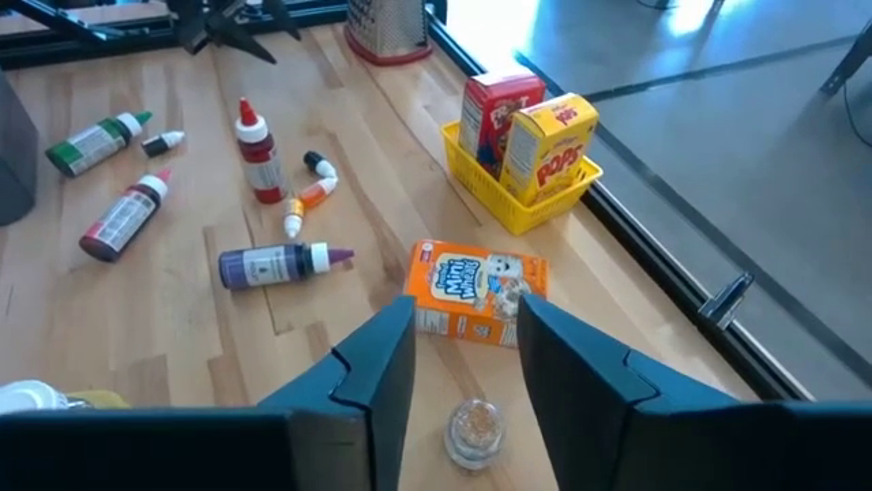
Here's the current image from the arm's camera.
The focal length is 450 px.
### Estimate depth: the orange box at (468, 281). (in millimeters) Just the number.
383

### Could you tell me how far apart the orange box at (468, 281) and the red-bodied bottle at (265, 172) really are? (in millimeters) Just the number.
239

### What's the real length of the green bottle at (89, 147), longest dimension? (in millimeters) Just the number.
122

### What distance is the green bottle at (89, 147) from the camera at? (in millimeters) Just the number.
495

